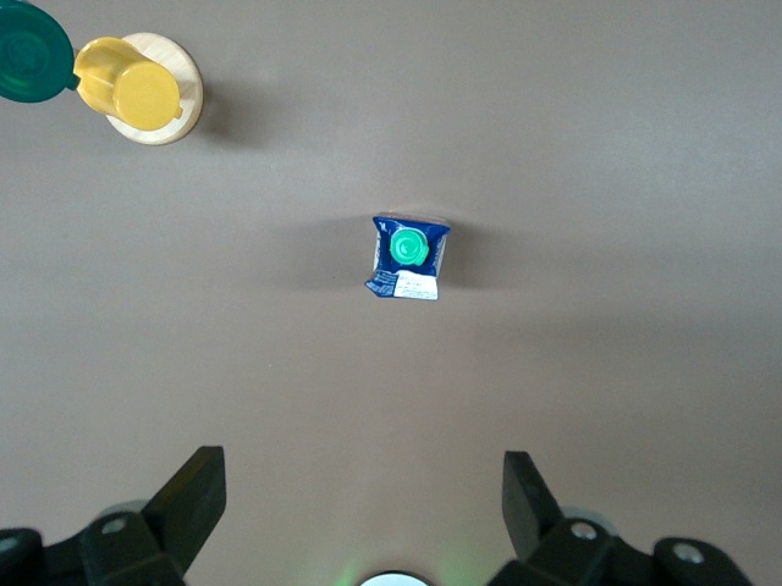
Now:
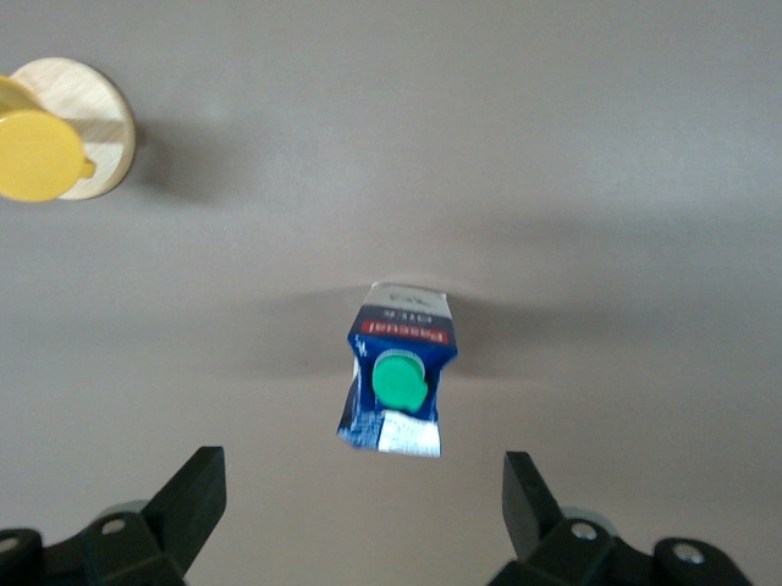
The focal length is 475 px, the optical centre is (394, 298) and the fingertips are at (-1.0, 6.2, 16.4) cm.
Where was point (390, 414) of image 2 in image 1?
[402, 273]
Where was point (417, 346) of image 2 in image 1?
[422, 225]
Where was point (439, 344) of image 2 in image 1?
[437, 225]
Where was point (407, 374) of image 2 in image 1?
[415, 242]
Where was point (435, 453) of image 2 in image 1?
[434, 297]
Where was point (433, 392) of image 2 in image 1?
[433, 256]
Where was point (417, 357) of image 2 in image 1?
[421, 231]
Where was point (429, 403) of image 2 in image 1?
[430, 261]
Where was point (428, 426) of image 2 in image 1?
[429, 279]
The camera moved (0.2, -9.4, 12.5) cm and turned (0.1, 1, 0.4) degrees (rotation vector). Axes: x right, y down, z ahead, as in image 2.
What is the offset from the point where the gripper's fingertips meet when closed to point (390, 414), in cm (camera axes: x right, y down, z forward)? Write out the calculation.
Match in image 1: (402, 273)
Lens distortion: small
Without the rotation = (402, 273) rotated by (-0.1, -1, -0.4) degrees = (394, 274)
Disparity in y = 274 − 414 = -140 px
Pixels from centre = 274 − 298 = -24 px
Depth = (focal length × move down − pixels from centre × move ahead) ÷ disparity = (475 × (-9.4) − (-24) × 12.5) ÷ (-140) = (-4465 − (-300)) ÷ (-140) = -4165 ÷ (-140) = 29.8 cm
Right of the camera = (x − centre x) × depth ÷ focal length = (390 − 394) × 29.8 ÷ 475 = -0.3 cm
Down from the camera = (y − centre y) × depth ÷ focal length = (414 − 298) × 29.8 ÷ 475 = 7.3 cm
From the fingertips = (right, down, depth) − fingertips = (-0.3, 7.3, 29.8) − (-1.0, 6.2, 16.4) = (0.7, 1.1, 13.4) cm
Between the fingers? no
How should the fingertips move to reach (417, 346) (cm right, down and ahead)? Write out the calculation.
Match in image 1: (422, 225)
Lens distortion: small
Without the rotation = (422, 225) rotated by (-0.1, -1, -0.4) degrees = (413, 226)
Disparity in y = 226 − 346 = -120 px
Pixels from centre = 226 − 298 = -72 px
Depth = (focal length × move down − pixels from centre × move ahead) ÷ disparity = (475 × (-9.4) − (-72) × 12.5) ÷ (-120) = (-4465 − (-900)) ÷ (-120) = -3565 ÷ (-120) = 29.7 cm
Right of the camera = (x − centre x) × depth ÷ focal length = (417 − 394) × 29.7 ÷ 475 = 1.4 cm
Down from the camera = (y − centre y) × depth ÷ focal length = (346 − 298) × 29.7 ÷ 475 = 3.0 cm
From the fingertips = (right, down, depth) − fingertips = (1.4, 3.0, 29.7) − (-1.0, 6.2, 16.4) = (2.4, -3.2, 13.3) cm
Between the fingers? no
